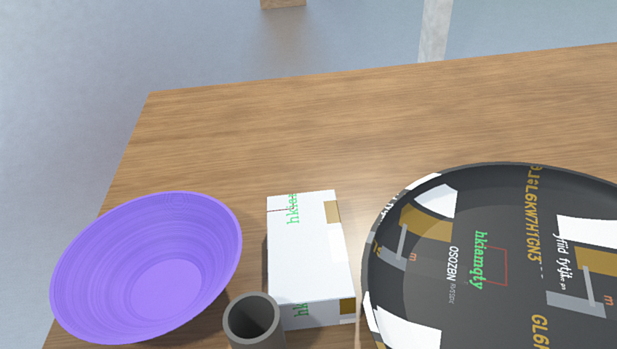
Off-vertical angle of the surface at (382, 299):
58 deg
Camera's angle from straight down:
49 deg
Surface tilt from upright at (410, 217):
59 deg
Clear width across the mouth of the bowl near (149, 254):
13.3 centimetres
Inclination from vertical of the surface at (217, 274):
44 deg
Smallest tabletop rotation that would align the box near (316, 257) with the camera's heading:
2 deg
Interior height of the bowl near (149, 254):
4.3 centimetres
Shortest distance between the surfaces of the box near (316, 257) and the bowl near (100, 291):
2.1 centimetres
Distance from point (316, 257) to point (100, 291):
16.9 centimetres
